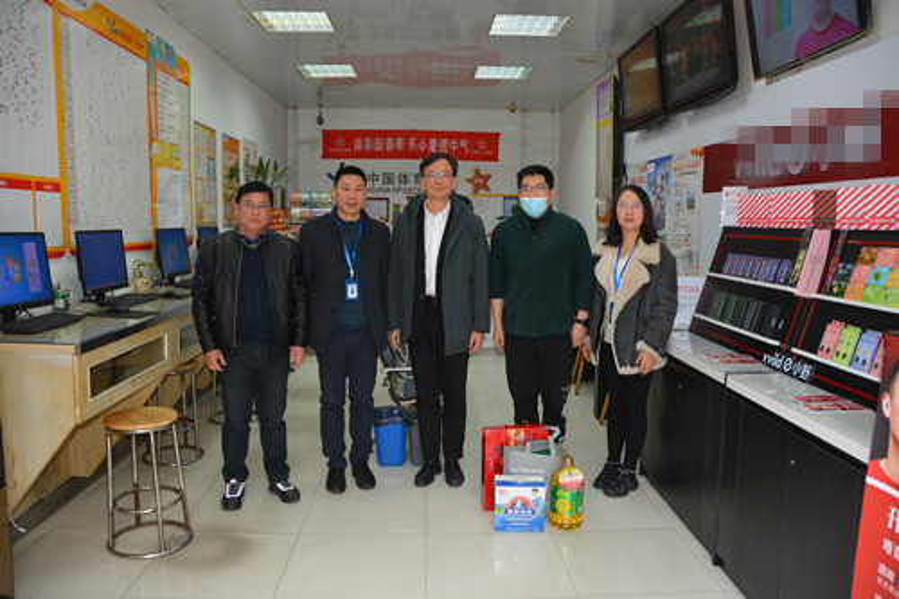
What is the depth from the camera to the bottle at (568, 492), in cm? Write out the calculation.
Edge pixels: (568, 454), (565, 530)
Actual size across the line of sight ≈ 37.2 cm
Apparent size = √((568 - 565)² + (530 - 454)²) = 76 px
Focal length ≈ 670 px
Depth = focal length · actual size / apparent size = 670 · 37.2 / 76 = 327.9 cm
